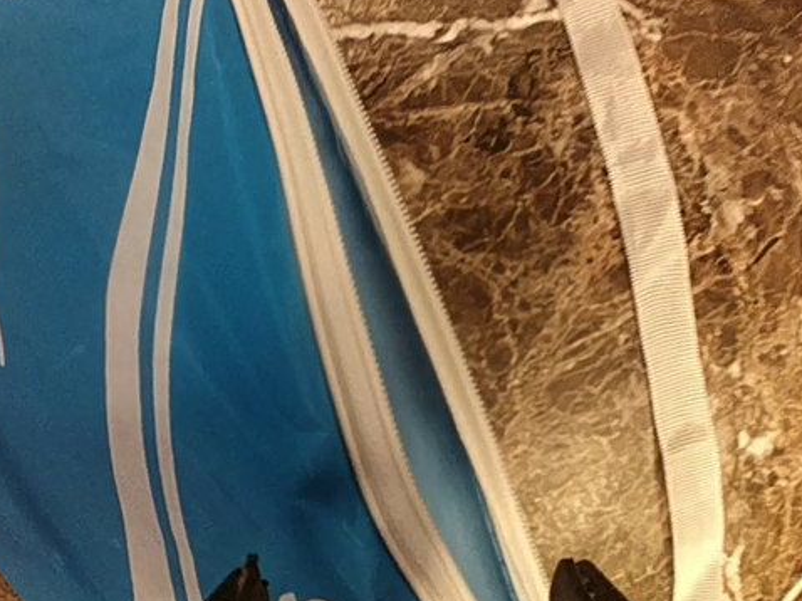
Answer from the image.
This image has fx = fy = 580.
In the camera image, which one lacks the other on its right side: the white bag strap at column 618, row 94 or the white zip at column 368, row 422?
the white bag strap
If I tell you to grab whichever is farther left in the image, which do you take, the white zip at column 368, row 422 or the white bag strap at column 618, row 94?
the white zip
